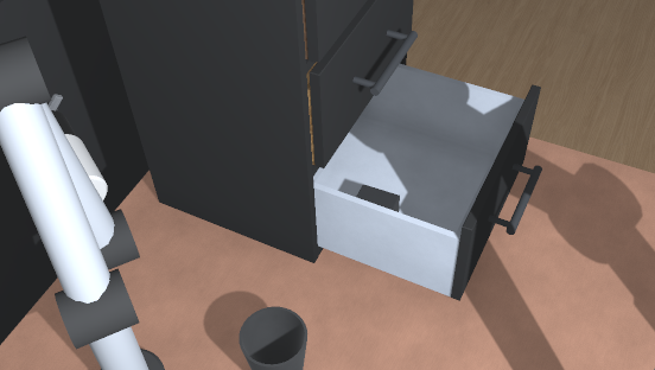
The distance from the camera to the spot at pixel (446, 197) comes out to 107.2 cm.
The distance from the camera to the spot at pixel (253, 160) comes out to 92.3 cm.
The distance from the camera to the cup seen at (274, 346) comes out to 91.3 cm.
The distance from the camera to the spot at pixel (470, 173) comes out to 109.9 cm.
